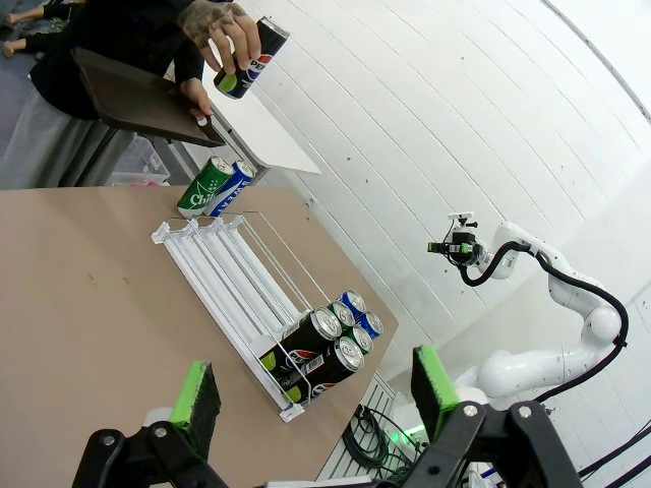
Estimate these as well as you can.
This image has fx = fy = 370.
Estimate the true distance between the spot at [588, 129] and the spot at [514, 90]. In centimeters, please. A rough figure will do. Just the number.
=> 50
Estimate the depth separation of the spot at [514, 90] relative to the spot at [506, 231]. In centimeters, please. A rough figure will do. Just the number.
=> 81
How much distance lies between the spot at [37, 378] and the spot at [506, 231], point to point, in centimeters? A rough figure will do. Just the number.
=> 112
Find the distance between the spot at [311, 142] and the spot at [529, 285]. In centimeters, please. A rough figure will do. Just the number.
=> 158
How far is the spot at [343, 388] from me, looking through this camera, in centimeters? A rough figure will do. Just the number.
=> 71
Give me the range from the camera to the spot at [37, 378]. In centimeters, please. A rough figure will do. Just the number.
=> 29
